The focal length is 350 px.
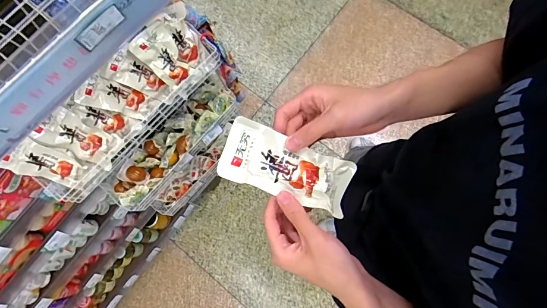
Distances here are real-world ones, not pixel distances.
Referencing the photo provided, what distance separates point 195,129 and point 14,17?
459 mm

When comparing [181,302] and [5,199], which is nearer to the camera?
[5,199]

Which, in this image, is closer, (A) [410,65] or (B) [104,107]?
(B) [104,107]

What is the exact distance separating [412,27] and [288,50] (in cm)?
63.5

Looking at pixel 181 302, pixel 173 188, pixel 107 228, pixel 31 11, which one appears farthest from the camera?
pixel 181 302

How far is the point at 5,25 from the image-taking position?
1.433 feet

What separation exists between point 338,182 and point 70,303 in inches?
51.33

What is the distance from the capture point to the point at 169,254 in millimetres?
1637

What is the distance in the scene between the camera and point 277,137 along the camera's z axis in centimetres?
40.0

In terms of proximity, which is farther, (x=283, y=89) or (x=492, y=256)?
(x=283, y=89)

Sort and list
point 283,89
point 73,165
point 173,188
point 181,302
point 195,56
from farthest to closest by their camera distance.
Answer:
point 283,89 → point 181,302 → point 173,188 → point 195,56 → point 73,165

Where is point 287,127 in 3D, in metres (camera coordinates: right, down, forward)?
(0.017, -0.032, 0.419)

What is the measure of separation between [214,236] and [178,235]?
0.17 m

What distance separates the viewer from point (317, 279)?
378 millimetres

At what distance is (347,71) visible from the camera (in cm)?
172.9

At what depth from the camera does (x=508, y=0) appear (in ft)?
5.52

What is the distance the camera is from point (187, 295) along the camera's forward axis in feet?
5.13

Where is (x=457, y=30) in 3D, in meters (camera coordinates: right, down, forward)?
(0.907, -0.611, 1.702)

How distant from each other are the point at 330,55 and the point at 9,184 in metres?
1.45

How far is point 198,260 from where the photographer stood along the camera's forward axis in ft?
5.25

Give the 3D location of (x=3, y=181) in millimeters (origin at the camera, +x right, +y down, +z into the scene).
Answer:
(-528, 54, 675)

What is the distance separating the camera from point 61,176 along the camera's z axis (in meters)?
0.62

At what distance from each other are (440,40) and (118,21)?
5.502 ft
